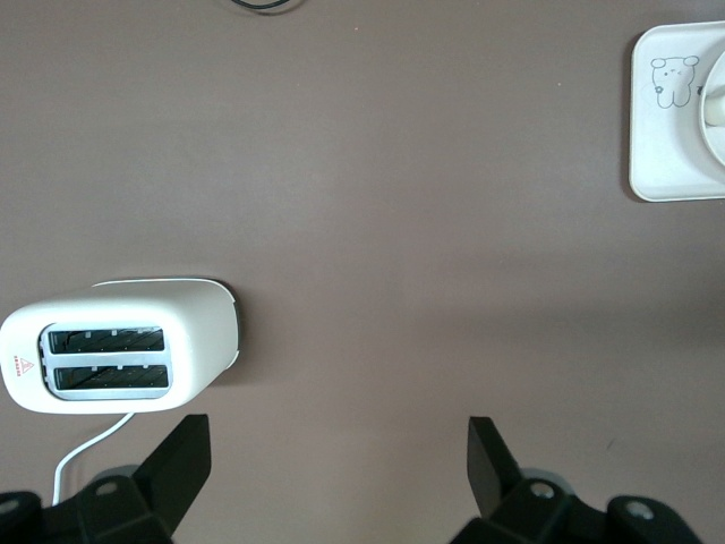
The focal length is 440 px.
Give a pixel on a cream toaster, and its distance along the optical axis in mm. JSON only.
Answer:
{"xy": [114, 351], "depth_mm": 493}

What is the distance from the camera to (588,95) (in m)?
0.574

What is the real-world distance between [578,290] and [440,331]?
0.655 feet

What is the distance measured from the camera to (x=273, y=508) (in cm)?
66.4

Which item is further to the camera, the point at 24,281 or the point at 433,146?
the point at 24,281

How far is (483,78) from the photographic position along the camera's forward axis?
575 millimetres

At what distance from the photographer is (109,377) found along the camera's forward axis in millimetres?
530

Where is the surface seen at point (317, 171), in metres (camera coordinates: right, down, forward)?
(-0.066, -0.143, 0.597)

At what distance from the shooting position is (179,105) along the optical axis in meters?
0.590

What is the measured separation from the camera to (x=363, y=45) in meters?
0.574

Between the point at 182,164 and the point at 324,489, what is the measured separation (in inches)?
20.18

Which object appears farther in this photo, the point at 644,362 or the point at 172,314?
the point at 644,362

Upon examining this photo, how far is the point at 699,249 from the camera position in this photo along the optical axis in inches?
23.46

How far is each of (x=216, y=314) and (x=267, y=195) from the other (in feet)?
0.575

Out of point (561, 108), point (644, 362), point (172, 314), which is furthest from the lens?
point (644, 362)

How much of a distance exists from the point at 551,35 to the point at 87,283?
72.1 centimetres

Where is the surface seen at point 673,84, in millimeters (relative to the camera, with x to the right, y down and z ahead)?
(398, -249, 564)

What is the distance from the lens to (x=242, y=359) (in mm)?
635
